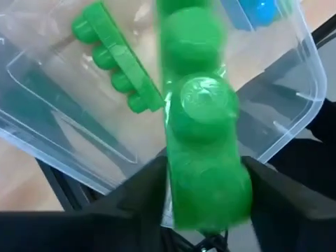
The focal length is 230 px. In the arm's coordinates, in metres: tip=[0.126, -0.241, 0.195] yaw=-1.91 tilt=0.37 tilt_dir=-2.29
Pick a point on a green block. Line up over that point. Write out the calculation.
Green block: pixel (201, 140)
Where the gripper would land: (205, 167)
Gap right in the picture ≈ -0.009 m
Gap up in the picture ≈ 0.025 m
Picture right, in the arm's axes = (cos(yaw), sin(yaw)) = (cos(-1.91), sin(-1.91)) = (-0.333, -0.943)
Picture up, in the arm's axes = (-sin(yaw), cos(yaw)) = (0.943, -0.333)
Move = gap right × picture right + gap up × picture up = -0.009 × (-0.333, -0.943) + 0.025 × (0.943, -0.333) = (0.027, 0.000) m
Target = tip + move = (0.126, -0.241) + (0.027, 0.000) = (0.153, -0.241) m
Length of the move = √(0.027² + 0.000²) = 0.027 m
Lined up before the move (within 0.02 m)? 0.027 ≥ 0.02, so no
